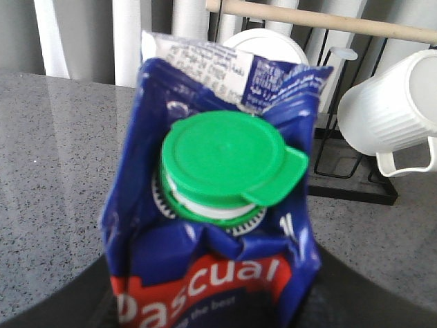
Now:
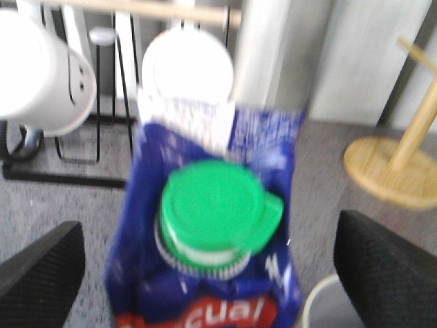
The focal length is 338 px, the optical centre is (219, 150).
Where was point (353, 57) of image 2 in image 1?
out of view
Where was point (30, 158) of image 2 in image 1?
hidden
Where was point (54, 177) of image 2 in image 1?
hidden
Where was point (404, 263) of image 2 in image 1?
on the gripper
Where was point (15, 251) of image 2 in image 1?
hidden
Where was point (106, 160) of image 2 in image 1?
hidden
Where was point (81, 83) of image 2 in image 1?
hidden
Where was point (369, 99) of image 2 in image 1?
out of view
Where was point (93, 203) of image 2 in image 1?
hidden
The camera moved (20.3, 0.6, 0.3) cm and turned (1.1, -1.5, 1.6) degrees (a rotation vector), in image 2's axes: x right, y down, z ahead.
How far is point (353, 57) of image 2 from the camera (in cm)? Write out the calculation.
In image 1: out of view, so can't triangulate
Depth by eye ≈ 48.5 cm
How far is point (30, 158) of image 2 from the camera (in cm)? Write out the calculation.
In image 1: hidden, so can't triangulate
Depth by eye ≈ 32.5 cm
